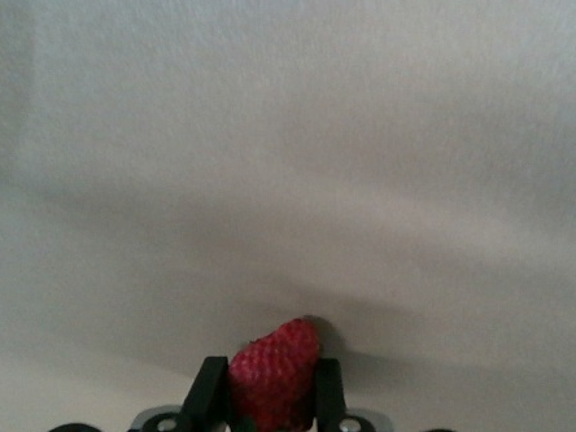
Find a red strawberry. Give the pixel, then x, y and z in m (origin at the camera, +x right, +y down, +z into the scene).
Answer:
(274, 376), at (-0.004, 0.045, 0.141)

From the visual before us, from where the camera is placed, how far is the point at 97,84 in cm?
14.5

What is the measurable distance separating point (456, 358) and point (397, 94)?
80 mm

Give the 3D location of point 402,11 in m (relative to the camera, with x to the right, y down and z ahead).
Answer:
(0.028, -0.050, 0.121)

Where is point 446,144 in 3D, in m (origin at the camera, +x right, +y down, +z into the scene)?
(0.041, -0.018, 0.129)

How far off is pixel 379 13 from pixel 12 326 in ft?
0.538

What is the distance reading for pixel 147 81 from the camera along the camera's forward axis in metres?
0.142

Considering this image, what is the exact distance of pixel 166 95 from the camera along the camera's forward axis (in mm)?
142

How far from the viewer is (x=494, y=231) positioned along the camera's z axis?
0.439 feet

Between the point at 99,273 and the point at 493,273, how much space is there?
0.123 metres

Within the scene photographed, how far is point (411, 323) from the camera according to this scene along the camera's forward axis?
0.148 meters

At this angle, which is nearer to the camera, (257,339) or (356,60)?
(356,60)

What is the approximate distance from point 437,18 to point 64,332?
0.158 meters

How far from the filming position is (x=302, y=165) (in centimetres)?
14.0

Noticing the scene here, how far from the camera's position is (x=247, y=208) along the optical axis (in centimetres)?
14.8

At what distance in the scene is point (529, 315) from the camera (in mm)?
139

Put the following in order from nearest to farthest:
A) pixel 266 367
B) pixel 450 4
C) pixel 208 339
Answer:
pixel 450 4 → pixel 266 367 → pixel 208 339
